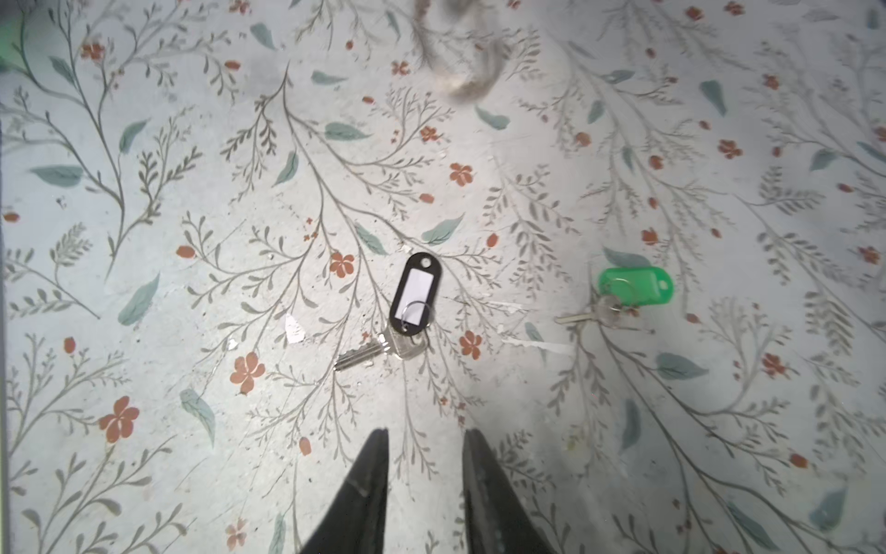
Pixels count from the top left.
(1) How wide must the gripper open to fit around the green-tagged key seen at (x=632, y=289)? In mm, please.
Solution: 23
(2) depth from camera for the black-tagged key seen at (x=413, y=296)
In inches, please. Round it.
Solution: 7
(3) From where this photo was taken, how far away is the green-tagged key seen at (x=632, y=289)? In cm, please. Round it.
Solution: 19
